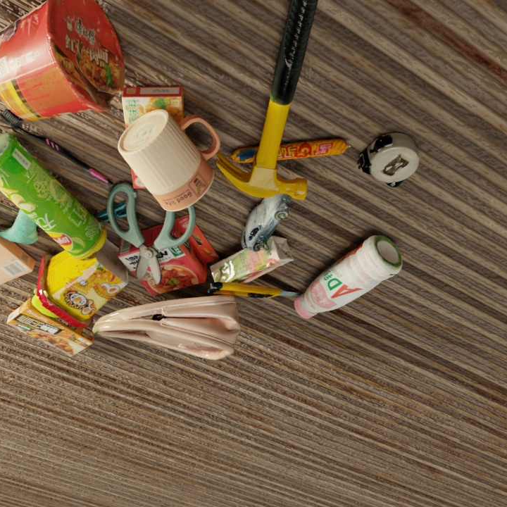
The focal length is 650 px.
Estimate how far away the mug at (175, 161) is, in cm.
82.5
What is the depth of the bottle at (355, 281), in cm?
103.5
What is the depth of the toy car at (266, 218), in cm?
94.7
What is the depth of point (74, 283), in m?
0.993
